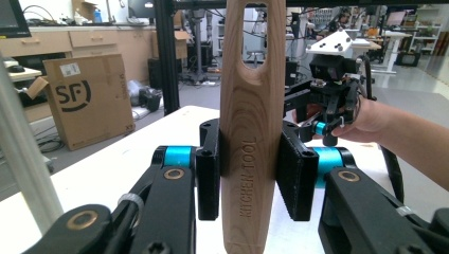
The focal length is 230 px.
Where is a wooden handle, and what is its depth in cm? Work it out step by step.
Location: (251, 106)
Edges: (220, 124), (280, 128)
Size in pixels = √((280 - 220)² + (128 - 124)²) = 60 px
True size ≈ 2.4 cm
Distance = focal length × true size / size in pixels = 230 × 2.4 / 60 = 9.2 cm
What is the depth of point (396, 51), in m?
4.657
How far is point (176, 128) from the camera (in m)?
0.618
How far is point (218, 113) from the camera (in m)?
0.718
